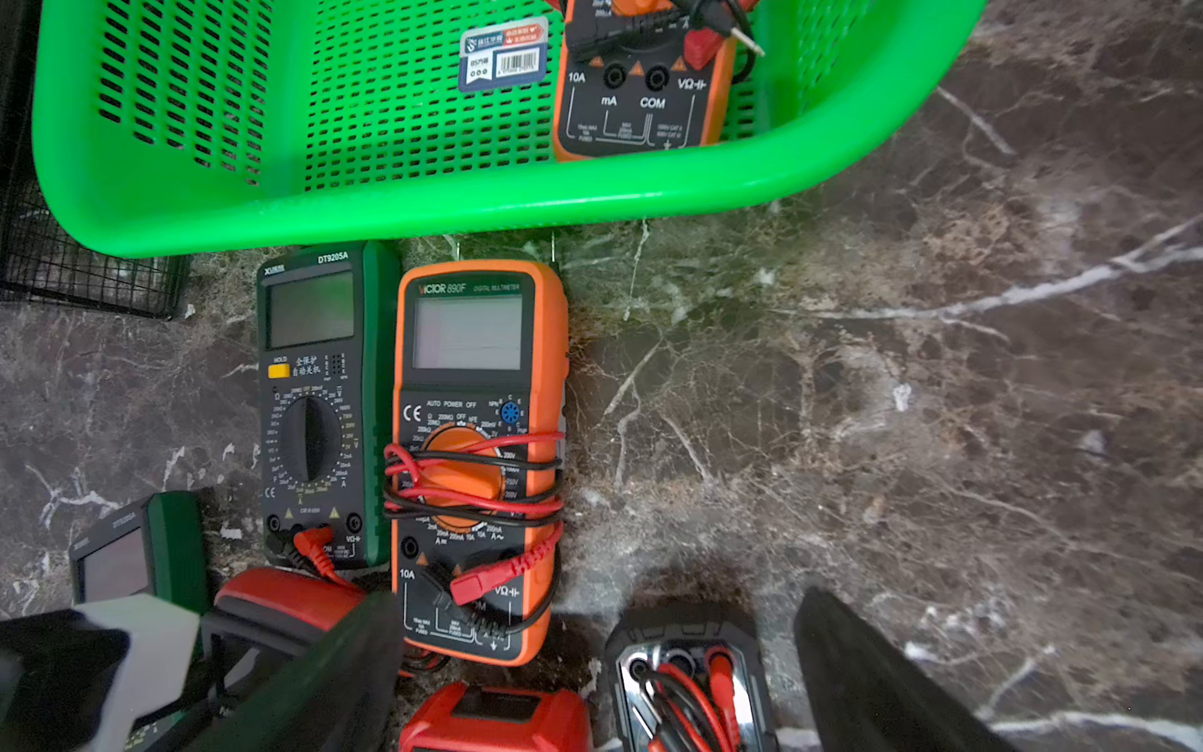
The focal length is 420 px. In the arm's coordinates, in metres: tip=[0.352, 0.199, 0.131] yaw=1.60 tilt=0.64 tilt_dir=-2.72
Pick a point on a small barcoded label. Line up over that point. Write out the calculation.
Small barcoded label: pixel (504, 61)
Where the gripper would land: (662, 518)
Offset right in the picture: about -0.084 m
Offset up in the picture: about 0.233 m
Picture right, in the arm's axes = (cos(yaw), sin(yaw)) = (cos(1.60), sin(1.60)) = (-0.029, 1.000)
Picture up, in the arm's axes = (-sin(yaw), cos(yaw)) = (-1.000, -0.029)
Move = offset right * picture right + offset up * picture up = -0.084 * (-0.029, 1.000) + 0.233 * (-1.000, -0.029) = (-0.231, -0.091) m
New position = tip + move = (0.352, 0.199) + (-0.231, -0.091) = (0.121, 0.108) m
Distance to move = sqrt((-0.231)^2 + (-0.091)^2) = 0.248 m
Lined up before the move (within 0.02 m)? 0.248 >= 0.02, so no
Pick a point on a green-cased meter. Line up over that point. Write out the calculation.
Green-cased meter: pixel (317, 402)
Where the gripper would land: (662, 518)
Offset right in the picture: about -0.187 m
Offset up in the picture: about 0.052 m
Picture right, in the arm's axes = (cos(yaw), sin(yaw)) = (cos(1.60), sin(1.60)) = (-0.029, 1.000)
Picture up, in the arm's axes = (-sin(yaw), cos(yaw)) = (-1.000, -0.029)
Move = offset right * picture right + offset up * picture up = -0.187 * (-0.029, 1.000) + 0.052 * (-1.000, -0.029) = (-0.047, -0.189) m
New position = tip + move = (0.352, 0.199) + (-0.047, -0.189) = (0.305, 0.010) m
Distance to move = sqrt((-0.047)^2 + (-0.189)^2) = 0.195 m
Lined up before the move (within 0.02 m)? 0.195 >= 0.02, so no
